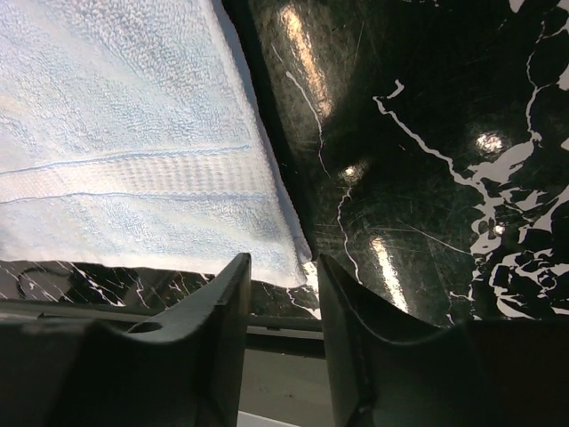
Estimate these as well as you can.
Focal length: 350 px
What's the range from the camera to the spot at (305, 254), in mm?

About 174 mm.

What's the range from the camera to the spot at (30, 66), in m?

About 0.160 m.

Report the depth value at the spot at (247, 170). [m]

About 0.152 m.

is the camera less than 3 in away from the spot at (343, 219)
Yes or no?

No.

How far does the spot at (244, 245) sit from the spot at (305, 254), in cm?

About 3.3 cm.

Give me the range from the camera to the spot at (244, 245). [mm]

About 185 mm.

